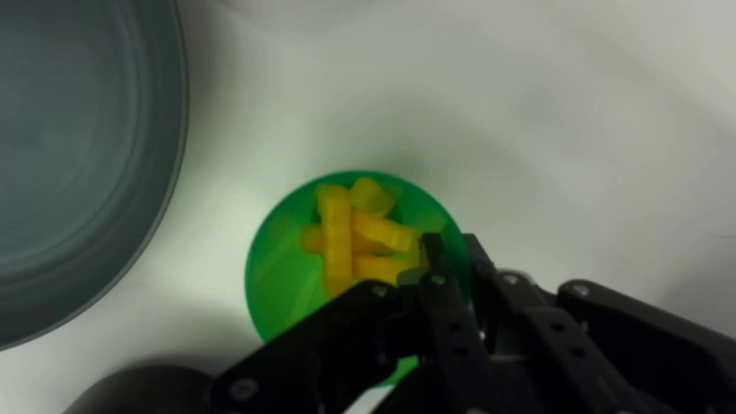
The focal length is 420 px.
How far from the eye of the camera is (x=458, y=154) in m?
0.213

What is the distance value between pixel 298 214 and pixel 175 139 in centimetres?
6.4

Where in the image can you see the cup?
(282, 276)

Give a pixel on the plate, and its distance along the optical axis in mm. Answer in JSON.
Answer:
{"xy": [85, 172], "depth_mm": 204}

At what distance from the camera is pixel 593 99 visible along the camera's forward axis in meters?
0.209

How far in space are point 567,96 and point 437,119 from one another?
0.065m

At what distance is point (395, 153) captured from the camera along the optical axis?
21.2 cm

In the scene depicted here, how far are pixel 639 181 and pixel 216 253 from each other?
0.223 meters

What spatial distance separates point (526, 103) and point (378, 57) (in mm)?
76

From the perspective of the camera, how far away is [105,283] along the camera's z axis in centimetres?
18.7

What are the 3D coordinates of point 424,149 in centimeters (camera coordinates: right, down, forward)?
(2.8, -2.9, 21.2)

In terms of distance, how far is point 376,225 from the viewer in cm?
16.5

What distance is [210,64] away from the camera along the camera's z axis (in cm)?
19.9

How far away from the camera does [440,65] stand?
20.3 centimetres

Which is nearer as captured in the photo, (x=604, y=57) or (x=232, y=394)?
(x=232, y=394)

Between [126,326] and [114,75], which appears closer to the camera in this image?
[114,75]

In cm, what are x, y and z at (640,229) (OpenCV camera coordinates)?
(14.4, 1.2, 22.5)

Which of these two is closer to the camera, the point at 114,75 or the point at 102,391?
the point at 114,75

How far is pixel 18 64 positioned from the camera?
193 mm
